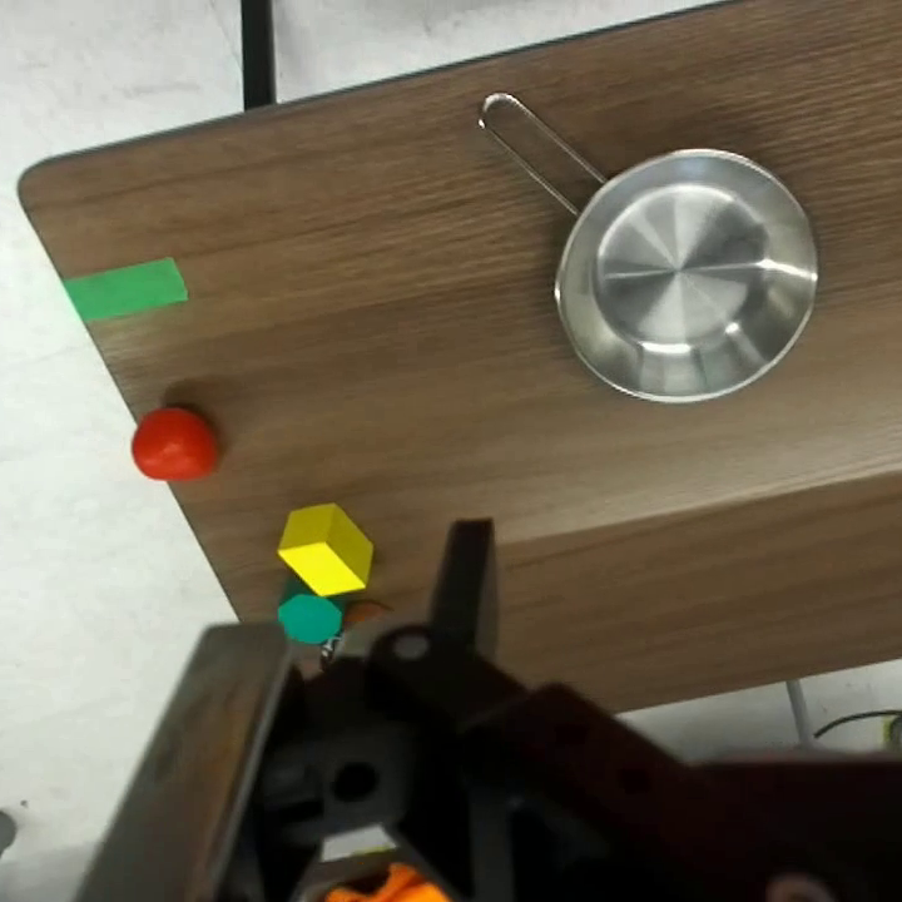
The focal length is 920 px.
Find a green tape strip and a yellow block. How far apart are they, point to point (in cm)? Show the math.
Green tape strip: at (142, 286), depth ≈ 47.5 cm
Yellow block: at (326, 549), depth ≈ 52.0 cm
Offset in the image plane ≈ 16.3 cm
Depth offset = 52.0 − 47.5 = 4.5 cm
Straight-line distance = √(offset in the image plane² + depth offset²) = √(16.3² + 4.5²) = 16.9 cm
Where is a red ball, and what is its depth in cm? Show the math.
Position in the image: (176, 442)
Edges: (175, 407), (175, 480)
Size in pixels = 480 − 407 = 73 px
Real size ≈ 3.9 cm
Distance from the camera = focal length × real size / size in pixels = 920 × 3.9 / 73 = 49.2 cm
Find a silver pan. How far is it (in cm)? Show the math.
Position in the image: (688, 271)
Edges: (601, 378), (660, 157)
Size in pixels = √((660 − 601)² + (378 − 157)²) = 229 px
Real size ≈ 12.1 cm
Distance from the camera = focal length × real size / size in pixels = 920 × 12.1 / 229 = 48.6 cm
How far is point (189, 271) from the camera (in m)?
0.473
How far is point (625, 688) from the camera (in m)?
0.625
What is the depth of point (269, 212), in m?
0.461
